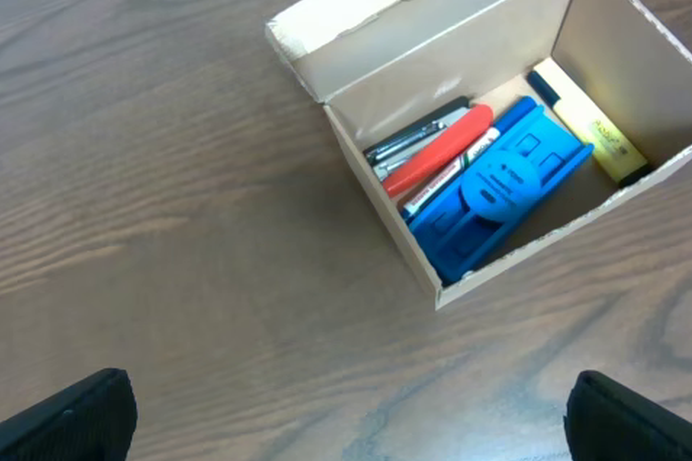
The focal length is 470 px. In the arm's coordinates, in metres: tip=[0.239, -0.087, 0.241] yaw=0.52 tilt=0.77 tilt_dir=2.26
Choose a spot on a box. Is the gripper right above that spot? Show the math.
Box: pixel (482, 18)
Spot straight below the gripper: (399, 383)
Gap right in the picture ≈ 0.060 m
Gap up in the picture ≈ 0.215 m
Picture right, in the arm's axes = (cos(yaw), sin(yaw)) = (cos(0.52), sin(0.52)) = (0.868, 0.497)
Picture up, in the arm's axes = (-sin(yaw), cos(yaw)) = (-0.497, 0.868)
Move = gap right × picture right + gap up × picture up = 0.060 × (0.868, 0.497) + 0.215 × (-0.497, 0.868) = (-0.055, 0.216) m
Target = tip + move = (0.239, -0.087) + (-0.055, 0.216) = (0.184, 0.129) m
Distance to move = √((-0.055)² + 0.216²) = 0.223 m
Lined up (within 0.02 m)? 0.223 ≥ 0.02, so no
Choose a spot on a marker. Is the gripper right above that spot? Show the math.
Marker: pixel (524, 106)
Spot straight below the gripper: (399, 383)
Gap right in the picture ≈ 0.100 m
Gap up in the picture ≈ 0.202 m
Picture right, in the arm's axes = (cos(yaw), sin(yaw)) = (cos(0.52), sin(0.52)) = (0.868, 0.497)
Picture up, in the arm's axes = (-sin(yaw), cos(yaw)) = (-0.497, 0.868)
Move = gap right × picture right + gap up × picture up = 0.100 × (0.868, 0.497) + 0.202 × (-0.497, 0.868) = (-0.014, 0.225) m
Target = tip + move = (0.239, -0.087) + (-0.014, 0.225) = (0.225, 0.138) m
Distance to move = √((-0.014)² + 0.225²) = 0.225 m
Lined up (within 0.02 m)? 0.225 ≥ 0.02, so no
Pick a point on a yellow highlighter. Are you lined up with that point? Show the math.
Yellow highlighter: pixel (618, 155)
Spot straight below the gripper: (399, 383)
Gap right in the picture ≈ 0.162 m
Gap up in the picture ≈ 0.158 m
Picture right, in the arm's axes = (cos(yaw), sin(yaw)) = (cos(0.52), sin(0.52)) = (0.868, 0.497)
Picture up, in the arm's axes = (-sin(yaw), cos(yaw)) = (-0.497, 0.868)
Move = gap right × picture right + gap up × picture up = 0.162 × (0.868, 0.497) + 0.158 × (-0.497, 0.868) = (0.062, 0.218) m
Target = tip + move = (0.239, -0.087) + (0.062, 0.218) = (0.301, 0.131) m
Distance to move = √(0.062² + 0.218²) = 0.227 m
Lined up (within 0.02 m)? 0.227 ≥ 0.02, so no
